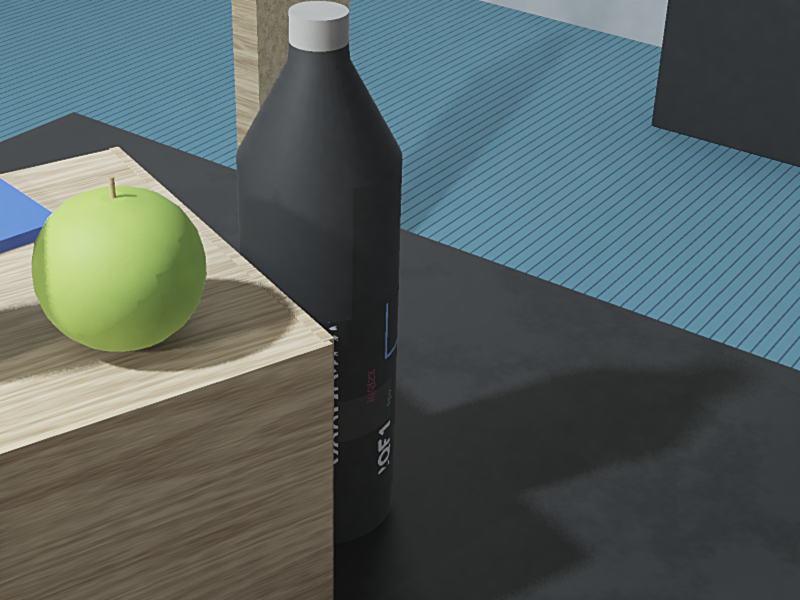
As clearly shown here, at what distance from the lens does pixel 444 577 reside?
76.0 cm

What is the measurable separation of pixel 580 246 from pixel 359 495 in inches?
84.13

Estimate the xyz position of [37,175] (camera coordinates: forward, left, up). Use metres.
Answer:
(0.779, 0.214, 0.073)

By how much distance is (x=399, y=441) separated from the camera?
2.853ft

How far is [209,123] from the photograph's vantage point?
3.367 meters

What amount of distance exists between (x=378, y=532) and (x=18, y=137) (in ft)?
2.164

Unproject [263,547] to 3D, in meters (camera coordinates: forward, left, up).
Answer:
(0.667, 0.069, -0.125)

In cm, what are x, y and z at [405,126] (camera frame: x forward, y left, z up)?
(338.3, -1.4, 44.4)

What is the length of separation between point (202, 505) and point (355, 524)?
0.169 metres

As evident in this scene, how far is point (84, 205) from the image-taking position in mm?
591

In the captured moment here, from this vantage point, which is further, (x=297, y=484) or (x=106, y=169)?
(x=106, y=169)

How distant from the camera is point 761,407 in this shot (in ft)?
2.998

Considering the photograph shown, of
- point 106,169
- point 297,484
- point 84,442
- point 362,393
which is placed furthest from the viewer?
point 106,169

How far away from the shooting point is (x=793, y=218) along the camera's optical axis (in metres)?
2.996

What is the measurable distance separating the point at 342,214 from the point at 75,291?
0.496 feet

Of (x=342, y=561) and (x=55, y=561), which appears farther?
(x=342, y=561)

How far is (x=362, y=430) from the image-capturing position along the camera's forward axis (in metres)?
0.748

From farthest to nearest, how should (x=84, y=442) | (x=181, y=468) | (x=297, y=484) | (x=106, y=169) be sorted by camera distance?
(x=106, y=169) → (x=297, y=484) → (x=181, y=468) → (x=84, y=442)

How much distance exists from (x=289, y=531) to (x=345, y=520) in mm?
106

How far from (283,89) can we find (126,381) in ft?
0.560

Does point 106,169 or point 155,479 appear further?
point 106,169

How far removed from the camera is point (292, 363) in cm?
62.2

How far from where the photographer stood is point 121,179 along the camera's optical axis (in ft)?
2.550
